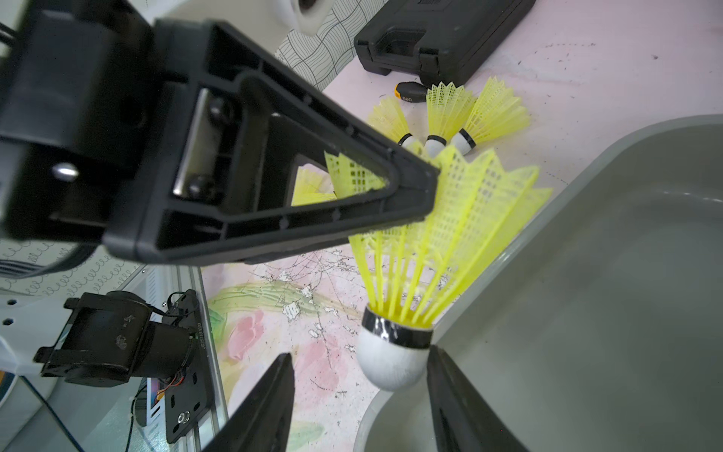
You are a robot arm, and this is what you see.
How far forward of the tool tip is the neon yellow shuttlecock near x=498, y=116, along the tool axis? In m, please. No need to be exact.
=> 0.23
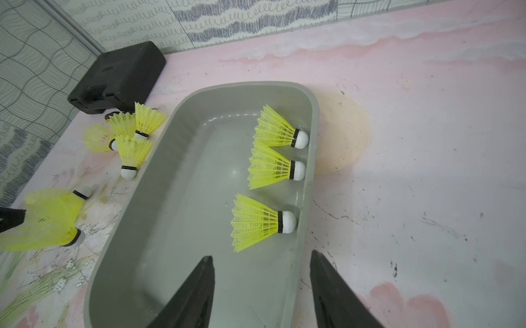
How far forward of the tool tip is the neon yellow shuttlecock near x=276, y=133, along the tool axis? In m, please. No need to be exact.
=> 0.19
